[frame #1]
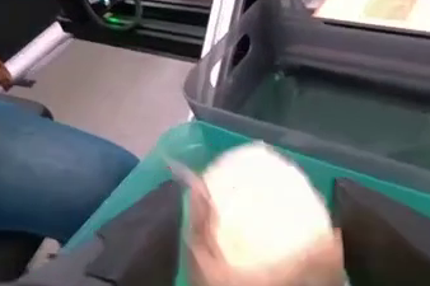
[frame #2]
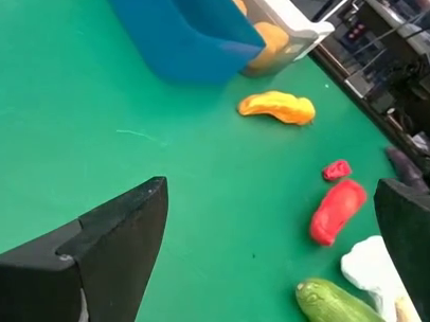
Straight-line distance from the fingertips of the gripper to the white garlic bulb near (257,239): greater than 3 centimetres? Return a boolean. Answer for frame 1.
False
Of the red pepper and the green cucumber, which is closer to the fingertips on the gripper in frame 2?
green cucumber
